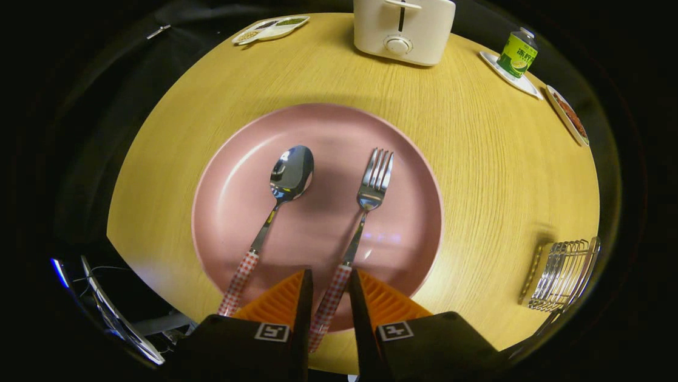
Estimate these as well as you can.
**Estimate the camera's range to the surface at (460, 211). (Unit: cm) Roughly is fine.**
It's roughly 16 cm from the lens.

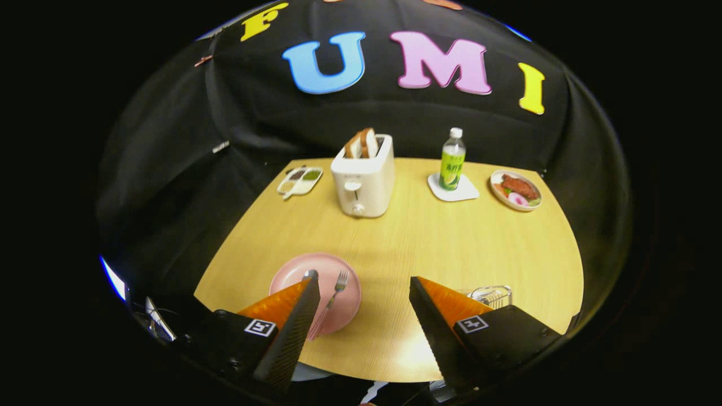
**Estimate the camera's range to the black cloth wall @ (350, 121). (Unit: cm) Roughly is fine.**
It's roughly 65 cm from the lens.

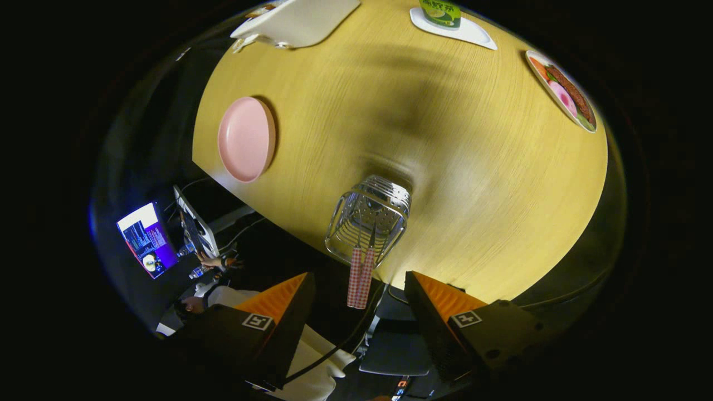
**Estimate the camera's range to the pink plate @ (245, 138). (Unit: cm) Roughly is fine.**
It's roughly 32 cm from the lens.

